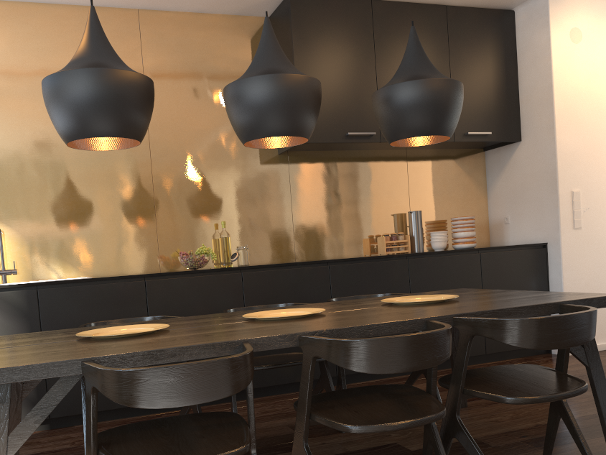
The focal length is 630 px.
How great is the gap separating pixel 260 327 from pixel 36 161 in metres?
2.80

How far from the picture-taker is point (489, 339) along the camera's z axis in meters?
4.84

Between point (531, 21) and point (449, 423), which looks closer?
point (449, 423)

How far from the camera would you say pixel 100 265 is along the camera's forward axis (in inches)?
177

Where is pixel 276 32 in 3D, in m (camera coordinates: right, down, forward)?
(-0.21, -1.46, 4.96)

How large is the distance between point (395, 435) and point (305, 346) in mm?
1323

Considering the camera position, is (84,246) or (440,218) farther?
(440,218)

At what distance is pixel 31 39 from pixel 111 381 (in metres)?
3.54

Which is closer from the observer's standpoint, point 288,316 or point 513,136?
point 288,316

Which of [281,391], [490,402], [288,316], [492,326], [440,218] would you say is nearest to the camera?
[492,326]

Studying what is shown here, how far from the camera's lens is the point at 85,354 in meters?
1.91

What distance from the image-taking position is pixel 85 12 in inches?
181

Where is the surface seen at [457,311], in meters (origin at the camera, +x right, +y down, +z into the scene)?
(0.58, 0.32, 2.39)

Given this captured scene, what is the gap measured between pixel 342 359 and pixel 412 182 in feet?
12.3

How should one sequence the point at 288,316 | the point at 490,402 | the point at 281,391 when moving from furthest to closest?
the point at 281,391 → the point at 490,402 → the point at 288,316

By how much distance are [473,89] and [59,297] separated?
11.5 ft

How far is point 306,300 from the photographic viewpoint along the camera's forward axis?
14.1ft

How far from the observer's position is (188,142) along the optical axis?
189 inches

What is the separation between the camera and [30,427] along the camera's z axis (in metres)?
1.82

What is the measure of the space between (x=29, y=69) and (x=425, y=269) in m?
3.11

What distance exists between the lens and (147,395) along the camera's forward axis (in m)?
1.63

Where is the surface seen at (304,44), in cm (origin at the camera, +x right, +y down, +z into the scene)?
(1, -129, 468)

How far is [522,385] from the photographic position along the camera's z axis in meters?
2.31
